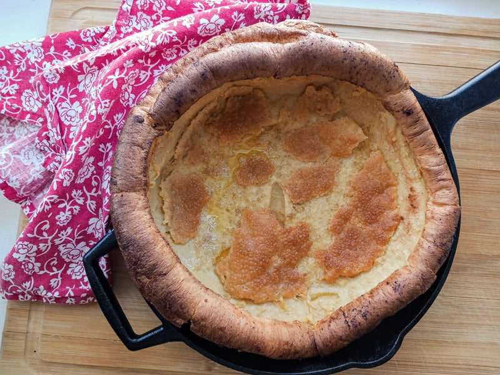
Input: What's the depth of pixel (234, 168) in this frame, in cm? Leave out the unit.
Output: 57.0
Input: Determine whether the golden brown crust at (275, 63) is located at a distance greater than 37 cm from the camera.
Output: yes
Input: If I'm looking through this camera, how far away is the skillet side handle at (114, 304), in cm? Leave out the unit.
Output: 51.3
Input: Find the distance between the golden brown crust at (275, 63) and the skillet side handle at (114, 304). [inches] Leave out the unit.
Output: 10.0
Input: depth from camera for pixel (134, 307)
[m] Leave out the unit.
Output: 0.574
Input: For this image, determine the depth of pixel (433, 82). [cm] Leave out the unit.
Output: 60.6
